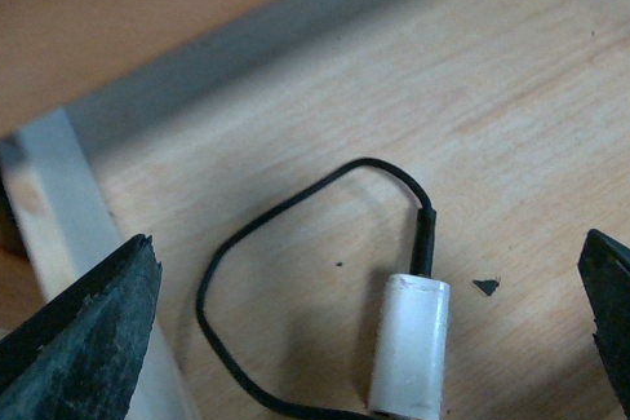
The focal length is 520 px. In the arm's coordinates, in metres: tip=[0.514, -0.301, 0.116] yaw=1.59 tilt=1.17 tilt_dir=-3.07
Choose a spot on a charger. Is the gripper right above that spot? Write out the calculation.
Charger: at (409, 344)
Where the gripper would land: (363, 399)
Gap right in the image ≈ 0.017 m
Gap up in the image ≈ 0.011 m
Image right, in the arm's axes = (cos(yaw), sin(yaw)) = (cos(1.59), sin(1.59)) = (-0.019, 1.000)
Image up, in the arm's axes = (-sin(yaw), cos(yaw)) = (-1.000, -0.019)
Move = gap right × image right + gap up × image up = 0.017 × (-0.019, 1.000) + 0.011 × (-1.000, -0.019) = (-0.011, 0.017) m
Goal = tip + move = (0.514, -0.301) + (-0.011, 0.017) = (0.503, -0.284) m
Distance to move = √((-0.011)² + 0.017²) = 0.02025 m
Lined up (within 0.02 m)? 0.02025 ≥ 0.02, so no
